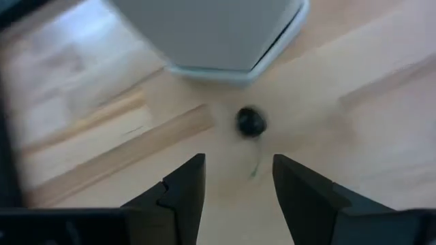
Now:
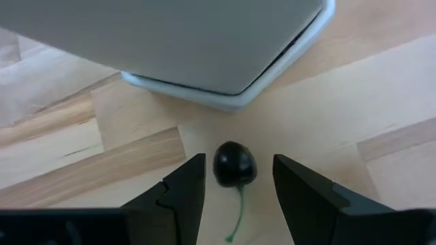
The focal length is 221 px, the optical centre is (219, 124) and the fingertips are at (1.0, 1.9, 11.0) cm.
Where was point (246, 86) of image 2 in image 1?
[254, 63]
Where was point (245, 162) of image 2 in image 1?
[257, 120]
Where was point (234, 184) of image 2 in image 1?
[250, 136]
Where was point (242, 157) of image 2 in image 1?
[255, 117]
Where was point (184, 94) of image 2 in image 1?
[209, 75]
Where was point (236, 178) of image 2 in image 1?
[251, 133]
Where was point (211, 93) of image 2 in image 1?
[229, 71]
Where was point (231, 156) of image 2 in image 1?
[246, 117]
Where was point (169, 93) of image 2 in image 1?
[199, 76]
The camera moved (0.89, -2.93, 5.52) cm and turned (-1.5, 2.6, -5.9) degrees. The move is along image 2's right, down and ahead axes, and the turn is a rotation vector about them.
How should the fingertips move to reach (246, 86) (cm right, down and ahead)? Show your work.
Match in image 1: (254, 63)
Lens distortion: small
Corrected for the turn = (254, 63) rotated by (1.5, -2.6, 5.9) degrees = (250, 61)
Parallax in y = 61 − 86 = -25 px
Pixels from centre = 61 − 124 = -63 px
Depth = (focal length × move down − pixels from centre × move ahead) / parallax = (221 × (-2.93) − (-63) × 5.52) / (-25) = (-647.53 − (-347.76)) / (-25) = -299.77 / (-25) = 12.0 cm
Right of the camera = (x − centre x) × depth / focal length = (246 − 219) × 12.0 / 221 = 1.5 cm
Down from the camera = (y − centre y) × depth / focal length = (86 − 124) × 12.0 / 221 = -2.1 cm
Offset = (right, down, depth) − fingertips = (1.5, -2.1, 12.0) − (1.0, 1.9, 11.0) = (0.5, -4.0, 1.0) cm
Between the fingers? no
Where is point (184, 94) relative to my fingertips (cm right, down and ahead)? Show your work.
Match in image 1: (209, 75)
Lens distortion: small
Corrected for the turn = (209, 75) rotated by (1.5, -2.6, 5.9) degrees = (204, 67)
Parallax in y = 67 − 94 = -27 px
Pixels from centre = 67 − 124 = -57 px
Depth = (focal length × move down − pixels from centre × move ahead) / parallax = (221 × (-2.93) − (-57) × 5.52) / (-27) = (-647.53 − (-314.64)) / (-27) = -332.89 / (-27) = 12.3 cm
Right of the camera = (x − centre x) × depth / focal length = (184 − 219) × 12.3 / 221 = -1.9 cm
Down from the camera = (y − centre y) × depth / focal length = (94 − 124) × 12.3 / 221 = -1.7 cm
Offset = (right, down, depth) − fingertips = (-1.9, -1.7, 12.3) − (1.0, 1.9, 11.0) = (-2.9, -3.6, 1.3) cm
Between the fingers? no
